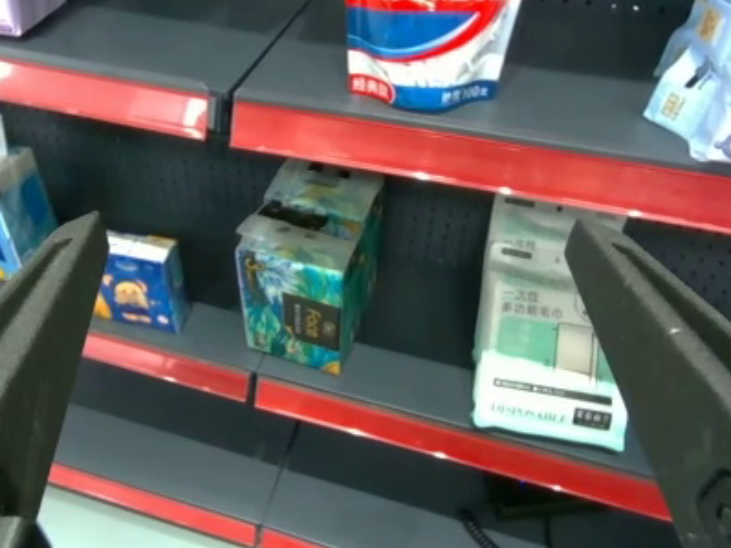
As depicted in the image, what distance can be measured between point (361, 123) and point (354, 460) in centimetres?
70.7

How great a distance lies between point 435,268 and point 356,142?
1.485ft

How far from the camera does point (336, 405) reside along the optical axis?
0.74 metres

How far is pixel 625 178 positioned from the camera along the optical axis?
0.47 m

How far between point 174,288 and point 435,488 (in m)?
0.57

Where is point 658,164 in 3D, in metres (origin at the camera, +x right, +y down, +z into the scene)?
(0.215, -0.082, 0.469)

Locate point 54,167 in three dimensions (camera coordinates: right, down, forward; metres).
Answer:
(-0.513, -0.175, 0.927)

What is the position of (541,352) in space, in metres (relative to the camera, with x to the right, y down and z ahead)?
(0.205, 0.094, 0.742)

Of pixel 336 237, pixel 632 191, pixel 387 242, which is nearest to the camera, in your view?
pixel 632 191

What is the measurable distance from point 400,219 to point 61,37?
20.35 inches

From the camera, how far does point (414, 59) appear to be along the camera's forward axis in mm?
478

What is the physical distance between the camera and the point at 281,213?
2.250ft

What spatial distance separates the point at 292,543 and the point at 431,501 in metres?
0.24

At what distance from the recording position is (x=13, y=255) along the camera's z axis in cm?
75.0

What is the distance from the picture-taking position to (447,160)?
0.49 metres

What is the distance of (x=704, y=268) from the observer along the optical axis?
851 millimetres

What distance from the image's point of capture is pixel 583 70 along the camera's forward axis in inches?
22.61

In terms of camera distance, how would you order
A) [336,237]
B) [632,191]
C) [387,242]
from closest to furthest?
1. [632,191]
2. [336,237]
3. [387,242]

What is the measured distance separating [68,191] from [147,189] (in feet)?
0.52

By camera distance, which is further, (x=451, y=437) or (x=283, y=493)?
(x=283, y=493)

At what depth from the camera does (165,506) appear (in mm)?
934

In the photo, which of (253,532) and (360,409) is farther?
(253,532)

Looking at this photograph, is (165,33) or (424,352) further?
(424,352)
